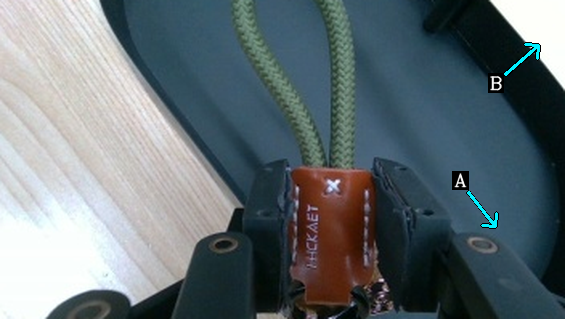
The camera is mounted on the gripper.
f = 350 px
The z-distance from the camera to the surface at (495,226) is 18.0 cm.
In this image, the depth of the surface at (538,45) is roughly 19.5 cm.
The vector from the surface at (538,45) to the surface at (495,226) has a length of 10.9 cm.
